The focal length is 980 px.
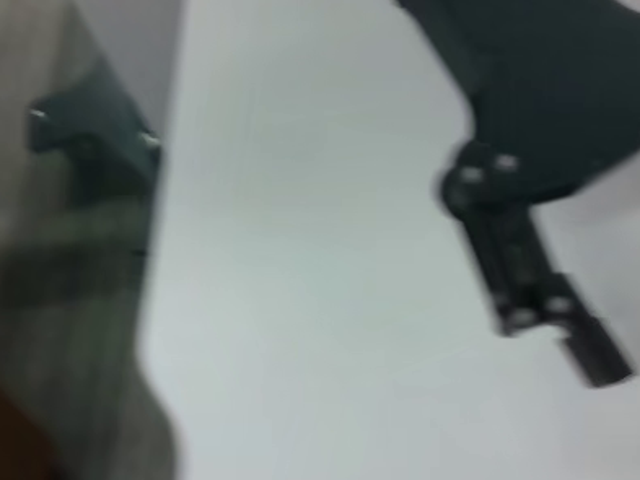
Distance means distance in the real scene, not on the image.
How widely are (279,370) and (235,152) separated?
0.120 meters

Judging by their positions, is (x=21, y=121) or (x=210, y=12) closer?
(x=210, y=12)

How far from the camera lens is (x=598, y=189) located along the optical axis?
0.383 metres

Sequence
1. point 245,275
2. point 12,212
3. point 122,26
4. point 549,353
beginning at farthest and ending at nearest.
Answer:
point 12,212 → point 122,26 → point 245,275 → point 549,353

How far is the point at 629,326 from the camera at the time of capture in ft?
1.133

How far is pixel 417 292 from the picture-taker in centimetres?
37.7

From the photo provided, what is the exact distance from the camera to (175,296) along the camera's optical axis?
0.409 m

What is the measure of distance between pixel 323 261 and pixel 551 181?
146mm

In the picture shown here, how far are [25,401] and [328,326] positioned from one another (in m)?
1.025

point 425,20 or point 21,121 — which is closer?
point 425,20

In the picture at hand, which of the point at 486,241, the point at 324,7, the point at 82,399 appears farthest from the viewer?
the point at 82,399

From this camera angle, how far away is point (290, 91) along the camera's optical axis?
0.462 meters

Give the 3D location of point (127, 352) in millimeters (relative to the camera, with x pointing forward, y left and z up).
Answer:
(1303, 256, -150)

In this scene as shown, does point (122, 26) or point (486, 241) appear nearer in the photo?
point (486, 241)

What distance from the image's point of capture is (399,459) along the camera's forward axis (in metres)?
0.338

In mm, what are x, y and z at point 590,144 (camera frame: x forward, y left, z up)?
(268, -72, 25)

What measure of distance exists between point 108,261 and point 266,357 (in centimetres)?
106.5

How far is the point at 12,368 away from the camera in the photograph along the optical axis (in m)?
1.345

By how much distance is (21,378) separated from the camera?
52.38 inches

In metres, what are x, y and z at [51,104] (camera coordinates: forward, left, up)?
(1.457, 0.397, 0.200)

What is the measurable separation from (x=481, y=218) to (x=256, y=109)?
21.0cm

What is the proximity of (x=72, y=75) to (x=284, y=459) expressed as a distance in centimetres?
142.9

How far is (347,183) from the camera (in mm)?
420
